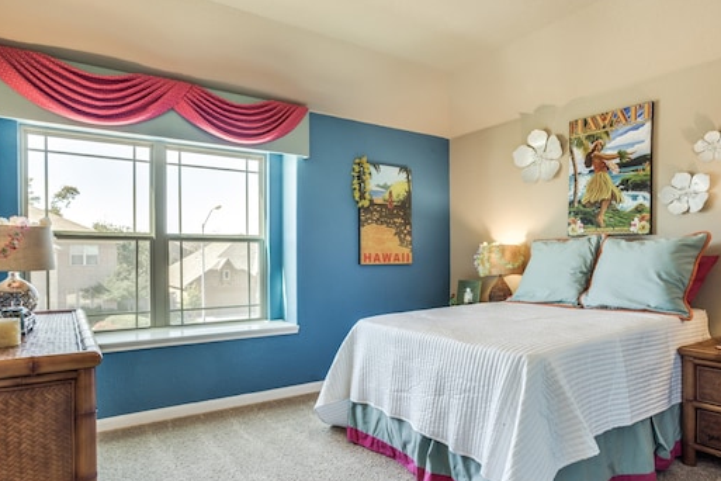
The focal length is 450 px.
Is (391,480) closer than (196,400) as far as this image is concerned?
Yes

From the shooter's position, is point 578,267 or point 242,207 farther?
point 242,207

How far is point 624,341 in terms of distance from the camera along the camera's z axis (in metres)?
2.06

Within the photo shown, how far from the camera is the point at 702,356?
88.7 inches

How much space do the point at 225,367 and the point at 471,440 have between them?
2.05 m

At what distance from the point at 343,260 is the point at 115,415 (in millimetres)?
1998

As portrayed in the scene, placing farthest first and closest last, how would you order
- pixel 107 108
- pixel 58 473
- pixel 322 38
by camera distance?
pixel 322 38 > pixel 107 108 > pixel 58 473

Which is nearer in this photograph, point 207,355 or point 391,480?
point 391,480

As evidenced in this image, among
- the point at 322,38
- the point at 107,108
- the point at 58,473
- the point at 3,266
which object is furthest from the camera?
the point at 322,38

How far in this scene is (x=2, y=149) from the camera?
108 inches

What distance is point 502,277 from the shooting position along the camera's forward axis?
12.6 ft

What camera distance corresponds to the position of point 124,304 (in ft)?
10.5

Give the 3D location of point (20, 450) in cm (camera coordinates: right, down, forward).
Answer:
(-87, 54, 113)

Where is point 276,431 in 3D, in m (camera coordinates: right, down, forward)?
(-0.53, 1.21, 2.79)

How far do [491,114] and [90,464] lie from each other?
12.6 feet

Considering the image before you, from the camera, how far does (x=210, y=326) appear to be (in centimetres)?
346

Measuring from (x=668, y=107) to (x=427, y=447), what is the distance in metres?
2.66

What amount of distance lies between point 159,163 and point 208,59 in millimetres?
826

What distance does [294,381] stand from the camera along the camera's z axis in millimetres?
3578

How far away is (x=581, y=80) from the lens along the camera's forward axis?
336cm

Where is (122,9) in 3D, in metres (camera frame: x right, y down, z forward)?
(-1.37, -1.33, 2.66)

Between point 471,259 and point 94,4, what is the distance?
343 cm

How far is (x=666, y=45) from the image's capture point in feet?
9.50
